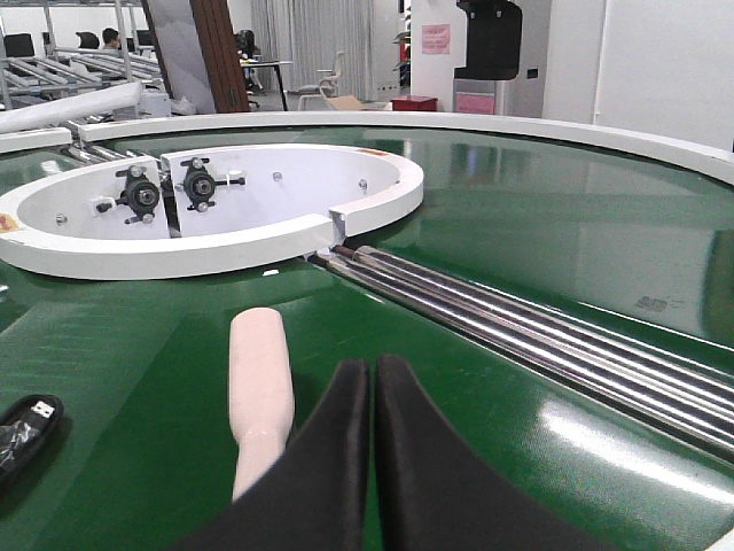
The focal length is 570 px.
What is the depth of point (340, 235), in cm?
71.3
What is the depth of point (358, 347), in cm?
48.6
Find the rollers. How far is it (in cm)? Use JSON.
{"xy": [551, 333], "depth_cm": 49.8}
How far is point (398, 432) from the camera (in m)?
0.087
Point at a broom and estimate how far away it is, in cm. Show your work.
Position in the image: (260, 396)
Endpoints: (229, 405), (294, 401)
Span in the image = √((294 − 229)² + (405 − 401)²) = 65 px
True span ≈ 3.9 cm
Depth = focal length × true span ÷ span in the image = 570 × 3.9 ÷ 65 = 34.2 cm
